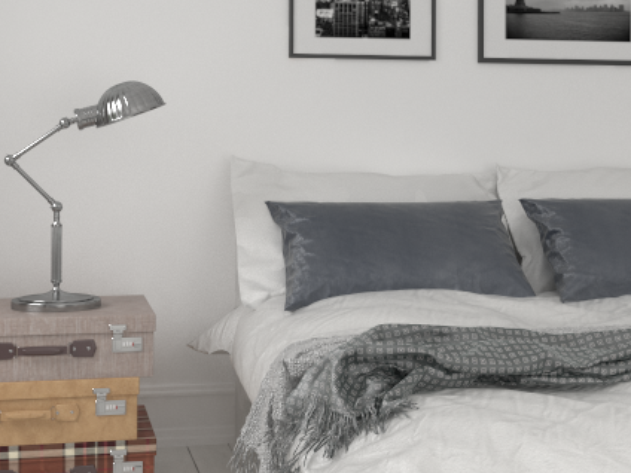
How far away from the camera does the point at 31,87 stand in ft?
14.9

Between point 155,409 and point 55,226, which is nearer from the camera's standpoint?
point 55,226

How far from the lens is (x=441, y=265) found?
13.7ft

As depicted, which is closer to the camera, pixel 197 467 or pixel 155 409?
pixel 197 467

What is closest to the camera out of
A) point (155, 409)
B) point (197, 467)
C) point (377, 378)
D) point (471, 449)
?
point (471, 449)

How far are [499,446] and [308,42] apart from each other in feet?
7.99

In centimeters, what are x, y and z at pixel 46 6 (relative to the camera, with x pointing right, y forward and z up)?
(-92, 453, 79)

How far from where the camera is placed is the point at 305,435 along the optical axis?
2.97 m

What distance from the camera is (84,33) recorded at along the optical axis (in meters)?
4.56

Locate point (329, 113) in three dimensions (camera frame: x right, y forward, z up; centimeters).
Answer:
(5, 475, 44)

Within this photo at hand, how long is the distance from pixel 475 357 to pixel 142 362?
137 cm

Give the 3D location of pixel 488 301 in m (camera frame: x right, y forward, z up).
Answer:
(0.54, 4.08, -0.20)

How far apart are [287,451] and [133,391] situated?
39.8 inches

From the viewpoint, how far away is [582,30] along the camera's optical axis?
491 centimetres

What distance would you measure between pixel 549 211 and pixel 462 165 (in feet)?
1.66

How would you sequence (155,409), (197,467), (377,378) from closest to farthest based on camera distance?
1. (377,378)
2. (197,467)
3. (155,409)

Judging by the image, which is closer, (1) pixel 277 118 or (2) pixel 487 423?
(2) pixel 487 423

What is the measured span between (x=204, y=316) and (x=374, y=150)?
33.3 inches

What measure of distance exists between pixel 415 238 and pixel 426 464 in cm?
175

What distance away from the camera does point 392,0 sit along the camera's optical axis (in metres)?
4.75

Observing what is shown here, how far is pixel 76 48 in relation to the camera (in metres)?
4.56

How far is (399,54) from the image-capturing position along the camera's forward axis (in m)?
4.78

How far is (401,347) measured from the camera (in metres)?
2.86
